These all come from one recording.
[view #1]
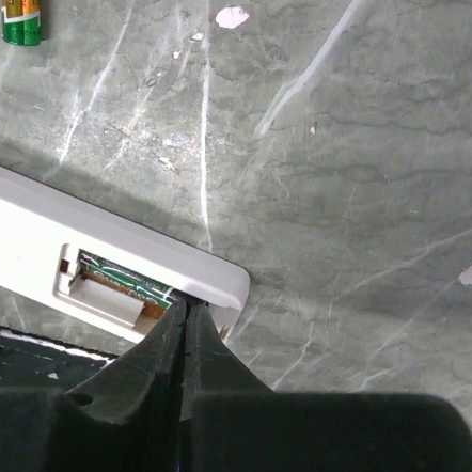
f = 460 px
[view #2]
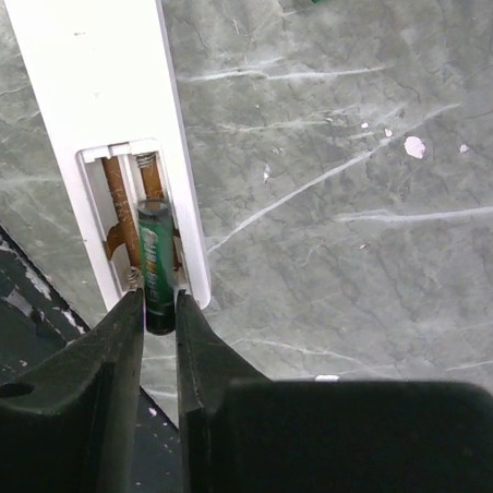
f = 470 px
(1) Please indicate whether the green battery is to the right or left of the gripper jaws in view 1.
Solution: left
